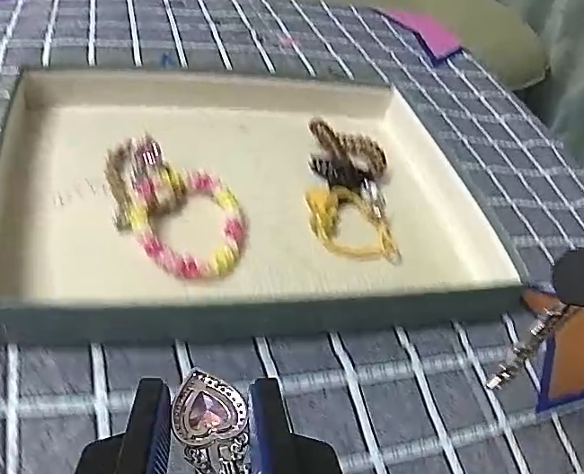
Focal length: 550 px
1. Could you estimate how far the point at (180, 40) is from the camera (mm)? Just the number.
488
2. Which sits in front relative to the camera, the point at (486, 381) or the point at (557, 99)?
point at (486, 381)
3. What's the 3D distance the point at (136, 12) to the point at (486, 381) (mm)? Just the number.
469
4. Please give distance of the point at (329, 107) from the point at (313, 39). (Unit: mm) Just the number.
162
